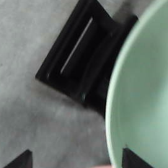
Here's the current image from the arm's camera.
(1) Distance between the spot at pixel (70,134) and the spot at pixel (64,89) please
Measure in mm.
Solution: about 62mm
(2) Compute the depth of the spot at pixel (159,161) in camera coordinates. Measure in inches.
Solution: about 9.3in
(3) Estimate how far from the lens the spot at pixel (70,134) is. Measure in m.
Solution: about 0.372m
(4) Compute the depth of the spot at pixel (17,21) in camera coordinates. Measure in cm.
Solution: about 47.5cm
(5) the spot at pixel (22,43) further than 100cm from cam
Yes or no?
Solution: no
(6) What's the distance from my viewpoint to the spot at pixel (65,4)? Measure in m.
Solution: about 0.439m
